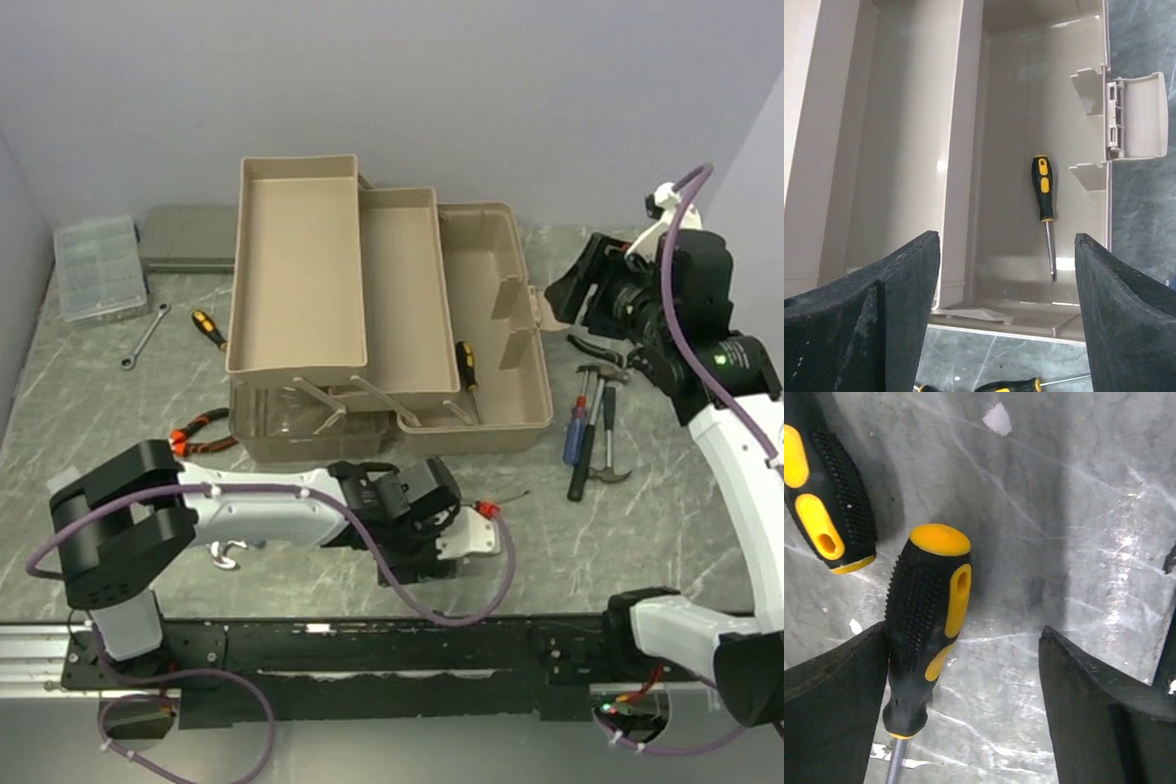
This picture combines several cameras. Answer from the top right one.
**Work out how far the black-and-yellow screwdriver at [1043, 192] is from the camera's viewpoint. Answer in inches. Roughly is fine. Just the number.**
17

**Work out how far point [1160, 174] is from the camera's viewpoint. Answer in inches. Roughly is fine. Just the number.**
16

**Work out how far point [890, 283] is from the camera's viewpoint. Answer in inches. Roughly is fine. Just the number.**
4

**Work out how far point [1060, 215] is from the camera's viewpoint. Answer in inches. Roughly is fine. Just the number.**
17

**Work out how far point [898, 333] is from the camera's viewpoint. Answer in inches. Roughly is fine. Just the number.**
4

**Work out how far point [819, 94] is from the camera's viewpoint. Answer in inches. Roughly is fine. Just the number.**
14

